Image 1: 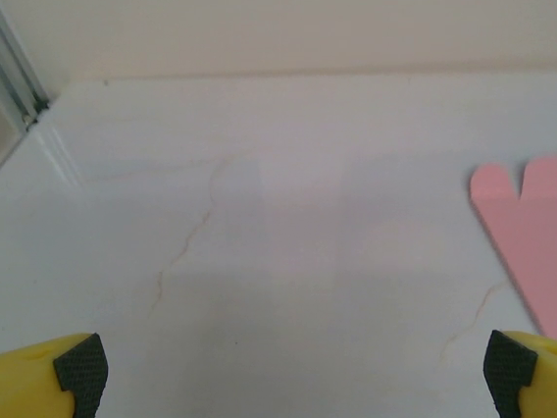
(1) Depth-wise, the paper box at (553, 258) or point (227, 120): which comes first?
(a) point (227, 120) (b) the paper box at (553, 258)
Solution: b
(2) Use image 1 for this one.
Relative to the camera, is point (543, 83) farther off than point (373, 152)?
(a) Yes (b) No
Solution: a
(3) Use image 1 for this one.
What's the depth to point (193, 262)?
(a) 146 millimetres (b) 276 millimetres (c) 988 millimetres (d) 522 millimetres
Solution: b
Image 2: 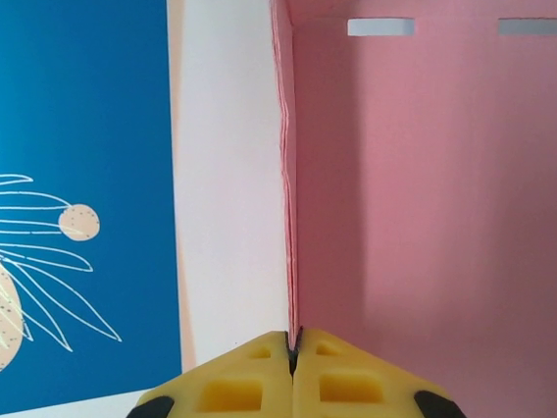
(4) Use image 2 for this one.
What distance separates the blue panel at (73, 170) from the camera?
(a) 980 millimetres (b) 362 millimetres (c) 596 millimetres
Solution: b
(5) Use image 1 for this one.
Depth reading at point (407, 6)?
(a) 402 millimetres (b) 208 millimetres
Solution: a
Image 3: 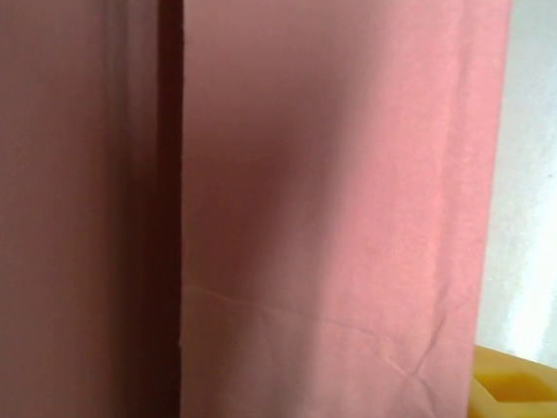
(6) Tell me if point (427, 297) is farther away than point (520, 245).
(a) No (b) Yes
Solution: a
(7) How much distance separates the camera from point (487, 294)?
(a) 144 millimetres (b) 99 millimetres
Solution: a
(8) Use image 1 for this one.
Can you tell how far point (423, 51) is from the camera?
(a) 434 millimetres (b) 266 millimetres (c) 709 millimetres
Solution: a
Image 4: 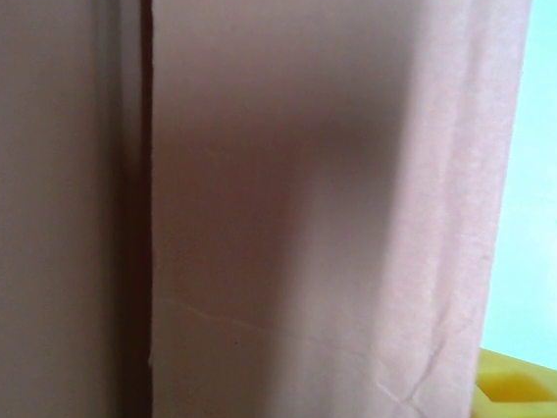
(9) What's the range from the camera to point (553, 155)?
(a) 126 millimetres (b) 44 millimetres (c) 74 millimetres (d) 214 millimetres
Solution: a
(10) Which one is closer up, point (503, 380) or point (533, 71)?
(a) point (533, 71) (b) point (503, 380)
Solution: b
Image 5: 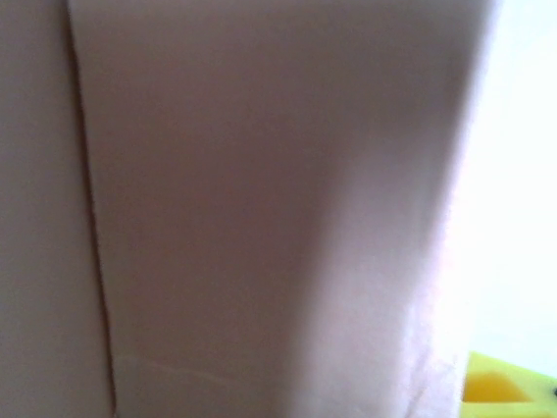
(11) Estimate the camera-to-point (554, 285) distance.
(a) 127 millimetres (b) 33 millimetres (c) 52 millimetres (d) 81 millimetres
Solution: a
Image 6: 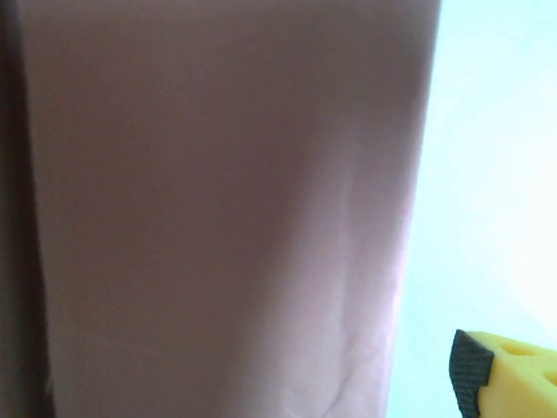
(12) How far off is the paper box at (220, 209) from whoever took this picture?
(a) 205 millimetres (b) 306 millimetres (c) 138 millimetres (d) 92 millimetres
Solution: c
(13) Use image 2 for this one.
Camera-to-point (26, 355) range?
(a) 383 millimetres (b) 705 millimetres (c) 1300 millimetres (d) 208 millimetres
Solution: a
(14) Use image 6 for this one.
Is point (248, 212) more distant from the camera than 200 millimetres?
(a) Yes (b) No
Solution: b
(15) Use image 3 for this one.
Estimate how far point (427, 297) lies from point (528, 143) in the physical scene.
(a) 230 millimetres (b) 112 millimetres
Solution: b
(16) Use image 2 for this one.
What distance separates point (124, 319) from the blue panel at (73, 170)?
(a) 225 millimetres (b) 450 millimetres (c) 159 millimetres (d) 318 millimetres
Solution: c
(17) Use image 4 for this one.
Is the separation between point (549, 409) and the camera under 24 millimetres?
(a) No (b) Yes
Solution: a
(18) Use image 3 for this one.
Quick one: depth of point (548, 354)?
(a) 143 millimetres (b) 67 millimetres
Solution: a
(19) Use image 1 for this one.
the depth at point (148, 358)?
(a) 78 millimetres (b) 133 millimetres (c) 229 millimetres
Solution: c
